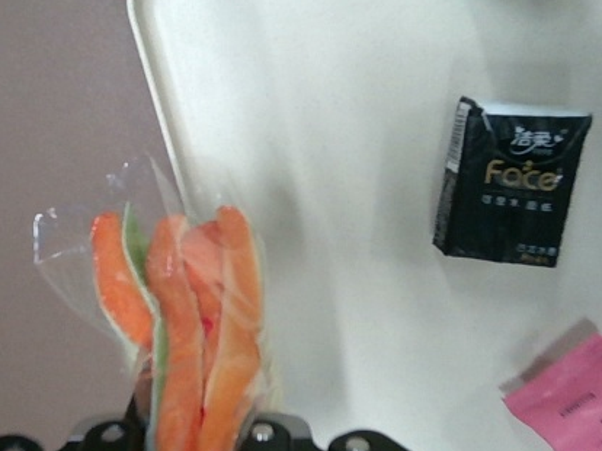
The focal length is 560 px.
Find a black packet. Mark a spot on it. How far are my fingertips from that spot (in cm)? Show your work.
Where the fingertips would meet: at (202, 385), depth: about 15.5 cm
Black packet: at (514, 154), depth: about 24.1 cm
Ahead = object depth - fingertip depth = 24.1 - 15.5 = 8.6 cm
Right of the fingertips: about 12.9 cm
Down from the fingertips: about -7.0 cm
Total distance = sqrt(ahead^2 + right^2 + down^2) = sqrt(8.6^2 + 12.9^2 + (-7.0)^2) = 17.0 cm
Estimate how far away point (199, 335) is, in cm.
13.6
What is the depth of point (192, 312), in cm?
14.1
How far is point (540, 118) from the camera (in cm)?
23.8
